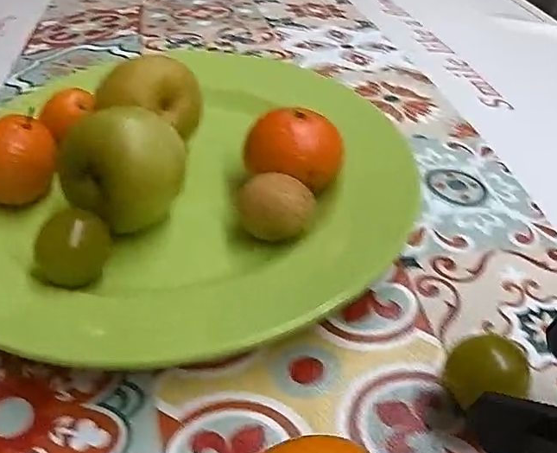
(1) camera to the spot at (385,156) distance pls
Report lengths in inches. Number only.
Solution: 9.2
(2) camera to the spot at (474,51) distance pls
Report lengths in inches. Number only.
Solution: 16.6
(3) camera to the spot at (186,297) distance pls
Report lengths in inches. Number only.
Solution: 6.9
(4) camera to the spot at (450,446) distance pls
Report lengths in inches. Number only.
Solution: 5.9
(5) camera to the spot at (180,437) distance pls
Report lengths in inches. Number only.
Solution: 5.8
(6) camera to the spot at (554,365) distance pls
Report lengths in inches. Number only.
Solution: 6.9
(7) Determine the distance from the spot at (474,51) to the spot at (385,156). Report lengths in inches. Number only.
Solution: 10.0
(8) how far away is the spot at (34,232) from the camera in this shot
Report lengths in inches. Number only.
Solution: 8.1
